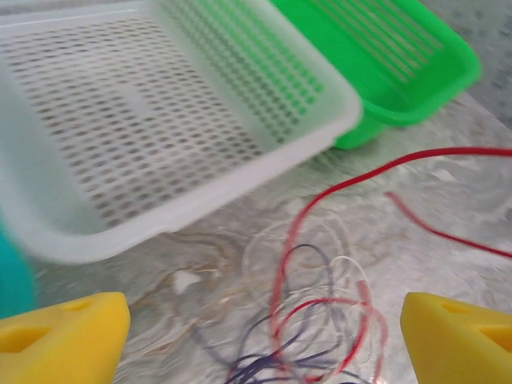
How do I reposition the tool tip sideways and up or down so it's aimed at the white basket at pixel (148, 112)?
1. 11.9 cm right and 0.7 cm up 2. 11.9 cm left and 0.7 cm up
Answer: 2
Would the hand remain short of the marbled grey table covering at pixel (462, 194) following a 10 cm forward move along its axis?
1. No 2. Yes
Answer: 2
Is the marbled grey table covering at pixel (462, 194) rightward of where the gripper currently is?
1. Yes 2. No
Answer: 1
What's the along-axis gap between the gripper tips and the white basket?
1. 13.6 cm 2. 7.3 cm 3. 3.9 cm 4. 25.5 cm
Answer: 4
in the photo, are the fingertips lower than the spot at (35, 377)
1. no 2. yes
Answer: 1
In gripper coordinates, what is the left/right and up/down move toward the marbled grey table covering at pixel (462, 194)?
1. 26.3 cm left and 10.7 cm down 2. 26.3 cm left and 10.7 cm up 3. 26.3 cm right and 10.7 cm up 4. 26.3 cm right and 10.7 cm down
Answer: 4
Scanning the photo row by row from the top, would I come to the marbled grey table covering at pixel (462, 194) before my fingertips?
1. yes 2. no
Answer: 1
